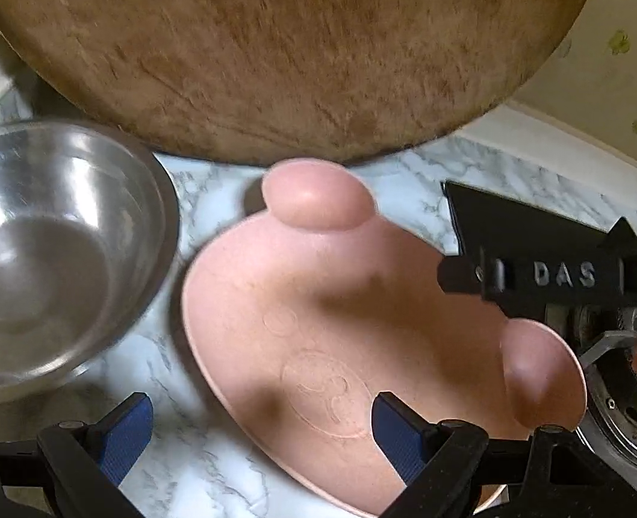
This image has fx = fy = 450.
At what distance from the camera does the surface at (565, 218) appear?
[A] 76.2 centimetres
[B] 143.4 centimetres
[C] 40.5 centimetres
C
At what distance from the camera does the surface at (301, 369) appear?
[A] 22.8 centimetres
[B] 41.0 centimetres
A
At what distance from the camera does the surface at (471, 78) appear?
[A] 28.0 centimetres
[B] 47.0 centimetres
A
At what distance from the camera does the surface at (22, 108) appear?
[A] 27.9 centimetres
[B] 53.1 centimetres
A
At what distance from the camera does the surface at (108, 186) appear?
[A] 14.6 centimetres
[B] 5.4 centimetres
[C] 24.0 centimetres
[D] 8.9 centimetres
C
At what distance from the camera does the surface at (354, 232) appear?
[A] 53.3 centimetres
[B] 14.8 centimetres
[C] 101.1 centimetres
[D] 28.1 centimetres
D
